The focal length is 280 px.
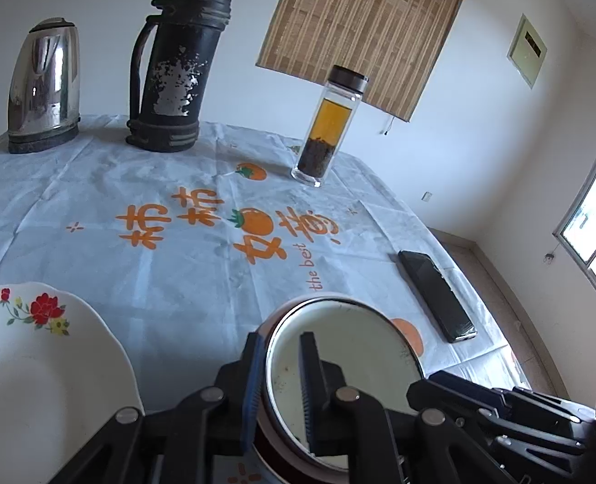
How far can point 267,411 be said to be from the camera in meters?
0.10

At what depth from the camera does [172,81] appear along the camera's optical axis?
35.0 centimetres

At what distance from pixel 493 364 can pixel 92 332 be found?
1.464 feet

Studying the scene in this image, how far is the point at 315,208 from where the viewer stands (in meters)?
0.42

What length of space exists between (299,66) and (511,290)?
9.813 feet

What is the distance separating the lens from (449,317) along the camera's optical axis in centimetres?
32.4

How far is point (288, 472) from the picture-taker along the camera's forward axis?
9.0 cm

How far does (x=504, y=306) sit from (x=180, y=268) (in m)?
3.14

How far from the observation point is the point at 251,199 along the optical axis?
381 mm

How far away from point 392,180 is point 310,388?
2333 millimetres

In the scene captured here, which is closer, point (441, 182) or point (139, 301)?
point (139, 301)

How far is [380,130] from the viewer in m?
1.90

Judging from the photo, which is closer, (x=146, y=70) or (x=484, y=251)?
(x=146, y=70)

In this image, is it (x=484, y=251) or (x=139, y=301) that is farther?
(x=484, y=251)

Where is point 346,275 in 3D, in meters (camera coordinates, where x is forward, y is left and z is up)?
(0.320, -0.057, -0.038)

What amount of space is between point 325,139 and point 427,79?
1866 mm

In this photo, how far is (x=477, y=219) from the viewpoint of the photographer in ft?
9.00

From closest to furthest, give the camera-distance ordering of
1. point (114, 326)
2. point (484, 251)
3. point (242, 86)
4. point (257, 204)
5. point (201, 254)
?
point (114, 326) < point (201, 254) < point (257, 204) < point (242, 86) < point (484, 251)

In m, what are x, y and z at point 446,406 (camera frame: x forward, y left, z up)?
(0.110, -0.078, -0.081)

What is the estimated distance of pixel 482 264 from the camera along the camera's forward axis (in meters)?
2.85

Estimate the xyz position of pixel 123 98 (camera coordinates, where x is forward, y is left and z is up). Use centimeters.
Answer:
(131.0, 104.8, 92.4)

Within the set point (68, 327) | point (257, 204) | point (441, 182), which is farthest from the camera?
point (441, 182)

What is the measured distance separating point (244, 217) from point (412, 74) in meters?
1.99
